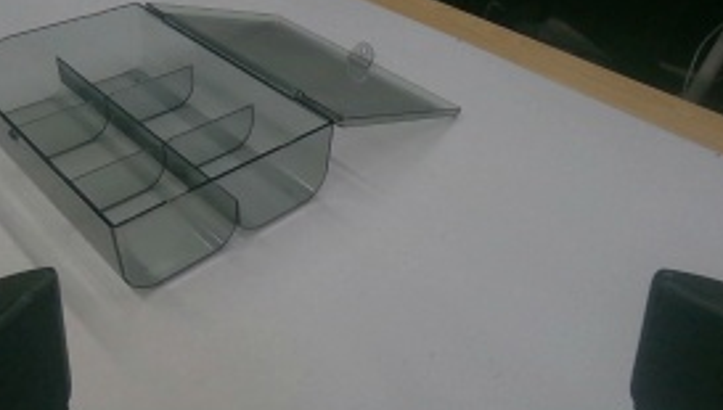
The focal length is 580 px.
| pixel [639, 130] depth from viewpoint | 16.0 inches |
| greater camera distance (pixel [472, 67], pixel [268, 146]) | pixel [472, 67] |
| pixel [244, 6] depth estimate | 19.6 inches |
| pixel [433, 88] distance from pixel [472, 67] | 2.0 inches |
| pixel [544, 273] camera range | 11.5 inches |
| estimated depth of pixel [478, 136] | 14.9 inches |
